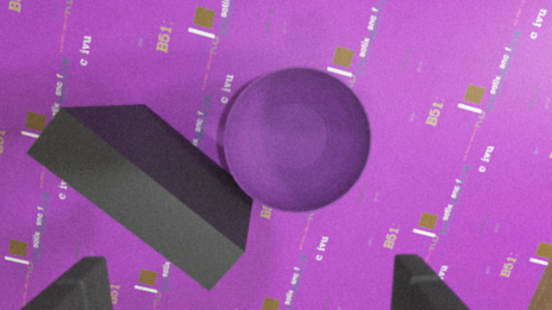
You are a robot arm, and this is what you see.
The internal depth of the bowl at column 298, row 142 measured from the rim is 2.4 inches.
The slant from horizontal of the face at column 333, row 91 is 56 deg.
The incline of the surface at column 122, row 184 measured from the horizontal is 0 deg.
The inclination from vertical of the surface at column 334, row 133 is 57 deg.
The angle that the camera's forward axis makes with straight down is 10 deg.
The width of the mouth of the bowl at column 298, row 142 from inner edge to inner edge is 6.5 inches.
